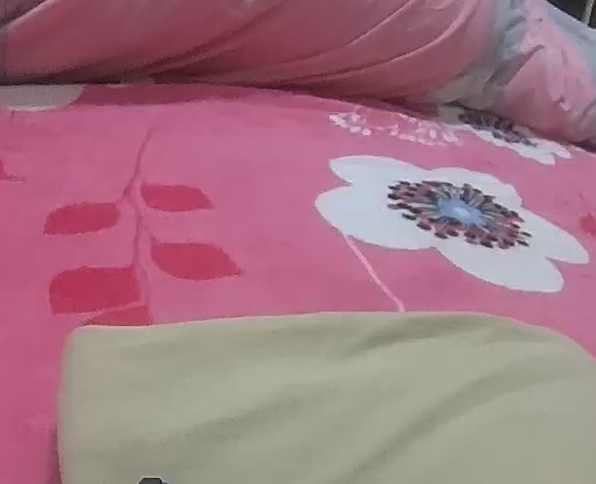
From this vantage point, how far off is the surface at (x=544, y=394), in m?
About 0.212m.
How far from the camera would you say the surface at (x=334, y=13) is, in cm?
About 65.1cm.
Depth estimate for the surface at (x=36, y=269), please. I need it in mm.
About 299mm.
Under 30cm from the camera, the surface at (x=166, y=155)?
No.
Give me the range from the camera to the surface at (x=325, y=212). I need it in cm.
About 44.1cm.
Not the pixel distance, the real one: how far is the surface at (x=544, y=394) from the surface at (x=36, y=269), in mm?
About 235mm.
